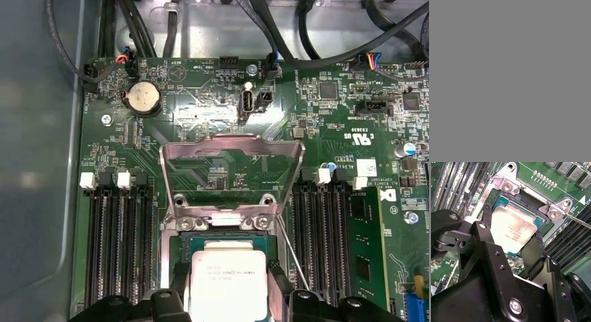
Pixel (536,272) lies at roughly 12.3 centimeters from the camera.
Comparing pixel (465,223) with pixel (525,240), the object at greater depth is pixel (525,240).
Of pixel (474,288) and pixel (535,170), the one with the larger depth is pixel (535,170).
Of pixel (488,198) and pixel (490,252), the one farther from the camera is pixel (488,198).
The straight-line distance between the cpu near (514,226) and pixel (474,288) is 8.6 centimeters.
